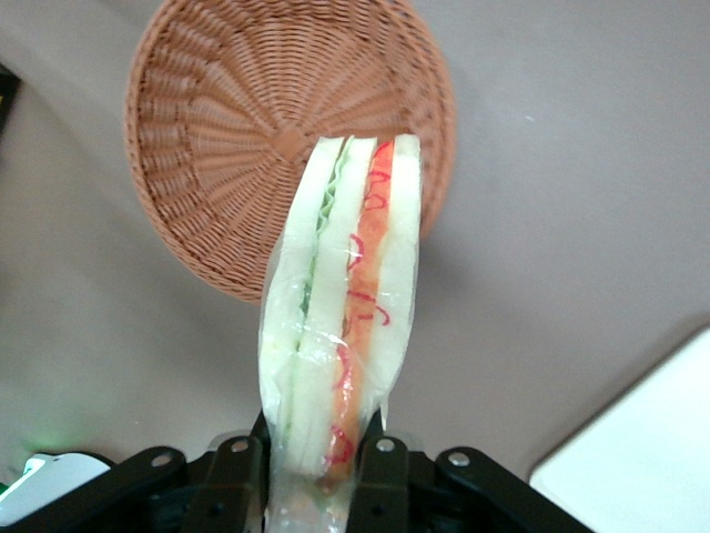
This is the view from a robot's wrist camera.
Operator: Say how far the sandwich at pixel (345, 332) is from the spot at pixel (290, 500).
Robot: 5.0 cm
